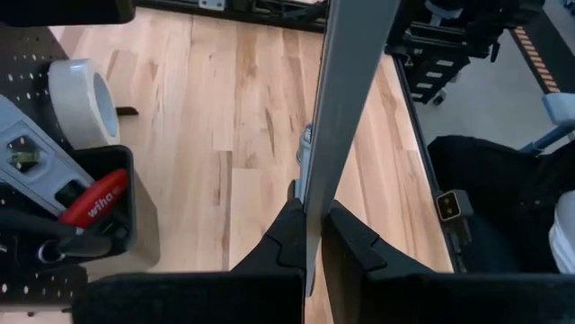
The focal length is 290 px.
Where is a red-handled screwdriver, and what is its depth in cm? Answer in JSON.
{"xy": [94, 195], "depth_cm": 25.1}
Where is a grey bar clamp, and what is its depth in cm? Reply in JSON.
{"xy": [346, 99], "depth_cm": 6.3}
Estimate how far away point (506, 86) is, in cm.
218.8
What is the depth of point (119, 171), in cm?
26.6
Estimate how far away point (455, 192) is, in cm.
48.8
